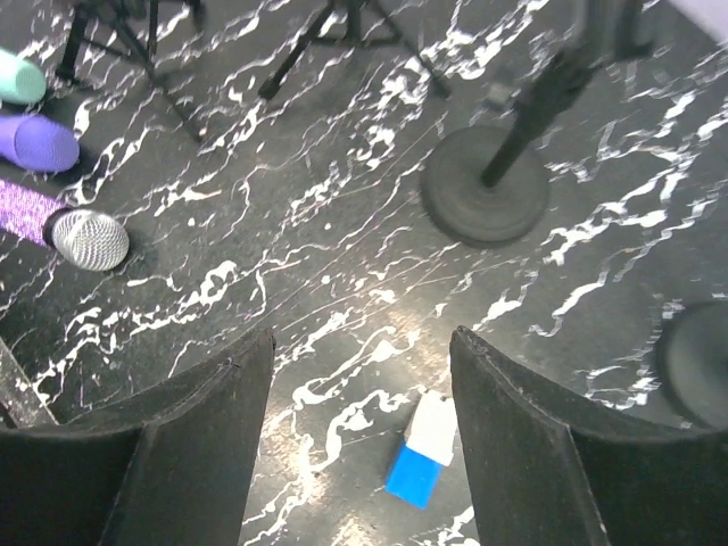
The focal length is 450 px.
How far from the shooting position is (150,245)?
0.408 meters

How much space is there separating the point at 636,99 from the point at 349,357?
1.200 ft

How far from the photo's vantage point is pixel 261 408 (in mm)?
135

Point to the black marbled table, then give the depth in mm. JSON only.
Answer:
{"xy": [342, 286], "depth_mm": 396}

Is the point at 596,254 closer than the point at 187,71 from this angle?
Yes

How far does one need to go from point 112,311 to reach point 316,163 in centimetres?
22.9

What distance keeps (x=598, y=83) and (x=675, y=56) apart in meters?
0.082

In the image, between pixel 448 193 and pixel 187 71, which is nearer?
pixel 448 193

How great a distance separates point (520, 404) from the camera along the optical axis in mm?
84

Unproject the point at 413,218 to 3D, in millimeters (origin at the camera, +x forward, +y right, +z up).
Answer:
(406, 44, 53)

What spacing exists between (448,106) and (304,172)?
152mm

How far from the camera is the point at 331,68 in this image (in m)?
0.437

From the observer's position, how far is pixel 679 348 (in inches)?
14.38

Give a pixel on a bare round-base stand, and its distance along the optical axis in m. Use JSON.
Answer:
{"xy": [488, 197], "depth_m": 0.389}

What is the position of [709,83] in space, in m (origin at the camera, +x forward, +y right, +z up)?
(0.424, 0.332, 0.187)

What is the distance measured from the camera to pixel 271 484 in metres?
0.367

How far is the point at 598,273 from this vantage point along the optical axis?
1.288ft

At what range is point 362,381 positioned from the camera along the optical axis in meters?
0.380
